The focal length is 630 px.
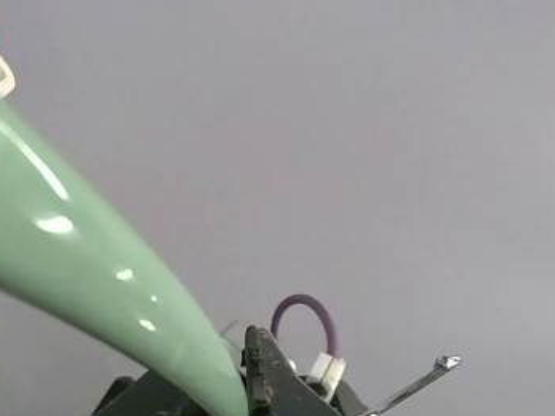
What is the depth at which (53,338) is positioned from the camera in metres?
0.824

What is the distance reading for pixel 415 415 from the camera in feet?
2.563

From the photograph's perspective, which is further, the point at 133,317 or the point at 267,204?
the point at 267,204

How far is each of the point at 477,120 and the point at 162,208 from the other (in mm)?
403

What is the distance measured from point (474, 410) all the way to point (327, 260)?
0.264 meters

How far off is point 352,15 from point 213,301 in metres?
0.394

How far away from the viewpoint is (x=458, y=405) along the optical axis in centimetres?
77.6

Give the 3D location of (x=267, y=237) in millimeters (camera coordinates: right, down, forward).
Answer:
(-13, 39, 794)

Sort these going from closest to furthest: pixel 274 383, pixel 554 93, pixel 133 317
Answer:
pixel 133 317 → pixel 274 383 → pixel 554 93

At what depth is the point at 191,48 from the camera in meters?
0.801

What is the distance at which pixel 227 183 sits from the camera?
2.618ft

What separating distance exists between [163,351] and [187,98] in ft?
2.485

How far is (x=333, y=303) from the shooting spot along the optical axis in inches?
31.03

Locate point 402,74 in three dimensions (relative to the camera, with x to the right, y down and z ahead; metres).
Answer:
(0.149, -0.159, 0.777)

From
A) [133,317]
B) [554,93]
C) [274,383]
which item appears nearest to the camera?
[133,317]

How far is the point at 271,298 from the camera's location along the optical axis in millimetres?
794

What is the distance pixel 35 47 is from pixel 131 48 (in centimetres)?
13.1

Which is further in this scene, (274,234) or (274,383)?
(274,234)

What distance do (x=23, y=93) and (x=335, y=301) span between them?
0.492m

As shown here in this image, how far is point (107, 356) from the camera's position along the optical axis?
817mm

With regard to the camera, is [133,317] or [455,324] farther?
[455,324]

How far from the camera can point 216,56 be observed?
0.798m

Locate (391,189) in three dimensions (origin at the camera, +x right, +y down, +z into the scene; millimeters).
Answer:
(138, -21, 780)
